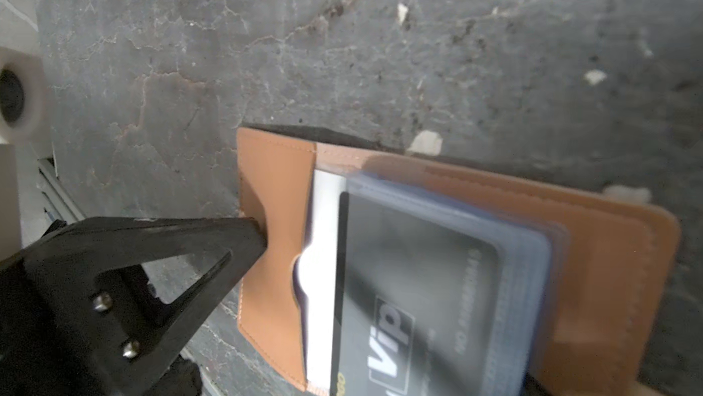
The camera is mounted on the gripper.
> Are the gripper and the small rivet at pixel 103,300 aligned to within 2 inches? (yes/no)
no
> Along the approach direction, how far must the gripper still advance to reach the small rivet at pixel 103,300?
about 3.5 centimetres
